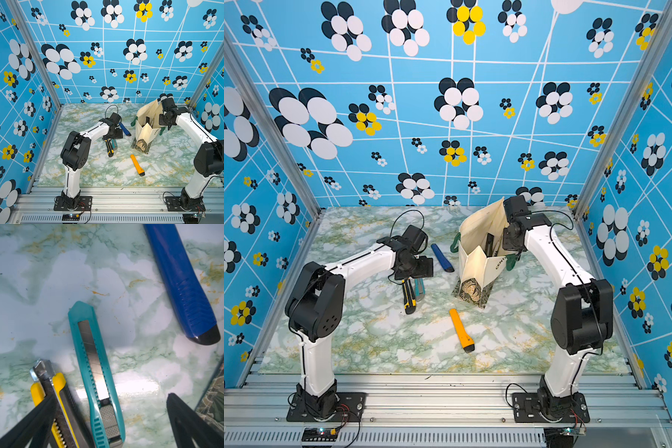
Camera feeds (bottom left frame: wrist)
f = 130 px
Input: 3.9 centimetres forward along the gripper axis — would that still leave it short of the blue knife at pixel [182, 288]?
Output: yes
Input: How far must the fingertips go to be at the teal art knife at pixel [94, 371]? No need to be exact.
Output: 3 centimetres
Input: how far r the fingers from the yellow-black knife at pixel [60, 398]
No need to be exact.
Output: 5 centimetres
Input: The blue knife at pixel [182, 288], left of the hand or right of it?
Output: right
